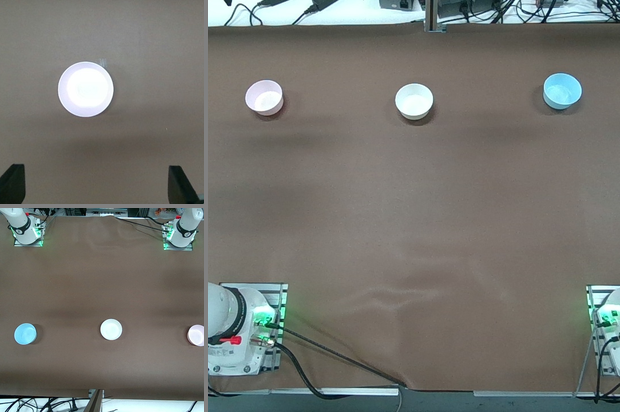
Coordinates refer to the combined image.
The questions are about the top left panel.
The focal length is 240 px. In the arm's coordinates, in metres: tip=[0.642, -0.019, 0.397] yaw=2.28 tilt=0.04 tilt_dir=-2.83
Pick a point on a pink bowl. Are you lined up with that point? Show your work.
Pink bowl: pixel (86, 88)
Going straight down, the gripper lands at: (106, 96)
Offset right in the picture ≈ -0.046 m
Offset up in the picture ≈ 0.018 m
Picture right, in the arm's axes = (cos(yaw), sin(yaw)) = (cos(2.28), sin(2.28)) = (-0.651, 0.759)
Picture up, in the arm's axes = (-sin(yaw), cos(yaw)) = (-0.759, -0.651)
Move = offset right · picture right + offset up · picture up = -0.046 · (-0.651, 0.759) + 0.018 · (-0.759, -0.651) = (0.016, -0.047) m
Target = tip + move = (0.642, -0.019) + (0.016, -0.047) = (0.658, -0.066) m
Length of the move = √(0.016² + (-0.047)²) = 0.050 m
Lined up (within 0.02 m)? 0.050 ≥ 0.02, so no
